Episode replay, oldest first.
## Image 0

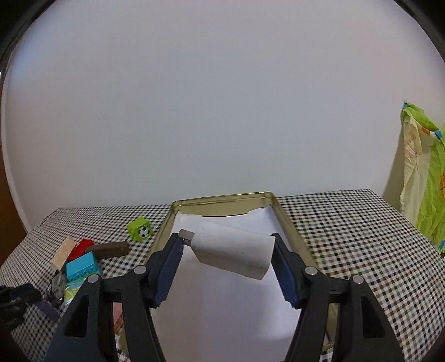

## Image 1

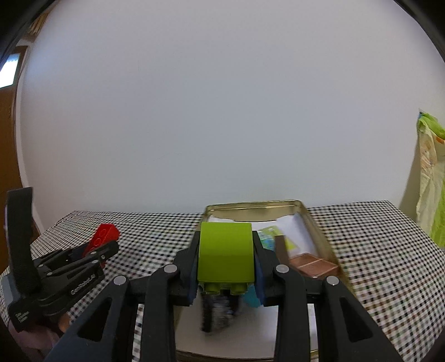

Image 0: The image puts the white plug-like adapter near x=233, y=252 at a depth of nine centimetres.
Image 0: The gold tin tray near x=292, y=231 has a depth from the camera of twenty-two centimetres.
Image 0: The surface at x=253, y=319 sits fourteen centimetres from the camera.
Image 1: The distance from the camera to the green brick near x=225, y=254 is nine centimetres.
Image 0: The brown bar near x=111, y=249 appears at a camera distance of twenty-four centimetres.
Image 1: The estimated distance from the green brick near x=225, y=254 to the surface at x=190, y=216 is thirty centimetres.
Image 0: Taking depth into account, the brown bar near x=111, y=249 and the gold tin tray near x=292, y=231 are thirty centimetres apart.
